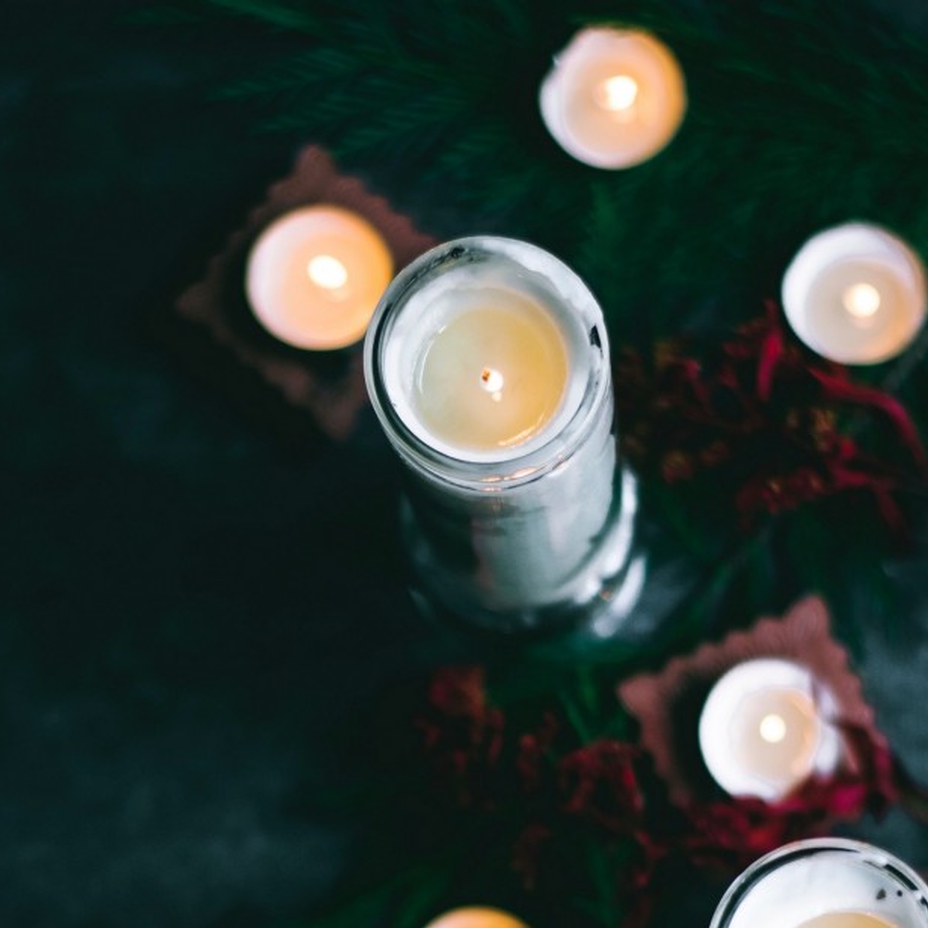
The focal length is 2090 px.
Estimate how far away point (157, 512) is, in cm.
57.8
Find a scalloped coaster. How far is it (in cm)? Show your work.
Location: (260, 353)
Opposite edges: (251, 411), (329, 157)
Size in pixels = √((329 - 251)² + (411 - 157)²) = 266 px
True size ≈ 7.3 cm
Depth = focal length × true size / size in pixels = 2090 × 7.3 / 266 = 57.4 cm
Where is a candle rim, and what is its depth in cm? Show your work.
Location: (539, 444)
Opposite edges: (470, 239), (512, 486)
Size in pixels = √((512 - 470)² + (486 - 239)²) = 251 px
True size ≈ 5.5 cm
Depth = focal length × true size / size in pixels = 2090 × 5.5 / 251 = 45.8 cm
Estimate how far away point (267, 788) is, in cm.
56.4
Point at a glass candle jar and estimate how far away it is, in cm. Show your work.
Location: (504, 436)
Opposite edges: (459, 240), (546, 623)
Size in pixels = √((546 - 459)² + (623 - 240)²) = 393 px
True size ≈ 9.2 cm
Depth = focal length × true size / size in pixels = 2090 × 9.2 / 393 = 48.9 cm
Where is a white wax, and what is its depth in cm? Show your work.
Location: (476, 353)
Opposite edges: (388, 387), (584, 338)
Size in pixels = √((584 - 388)² + (387 - 338)²) = 202 px
True size ≈ 4.7 cm
Depth = focal length × true size / size in pixels = 2090 × 4.7 / 202 = 48.6 cm
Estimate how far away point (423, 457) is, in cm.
45.8
